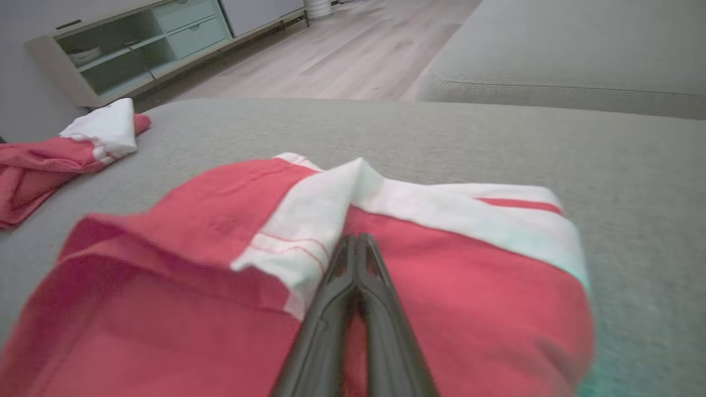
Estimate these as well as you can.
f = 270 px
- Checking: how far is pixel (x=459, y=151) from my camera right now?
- approximately 175 mm
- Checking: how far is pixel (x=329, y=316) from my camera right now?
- approximately 70 mm
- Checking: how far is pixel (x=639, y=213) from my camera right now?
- approximately 117 mm
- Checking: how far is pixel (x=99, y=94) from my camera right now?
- approximately 1433 mm
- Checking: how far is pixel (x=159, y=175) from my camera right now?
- approximately 227 mm
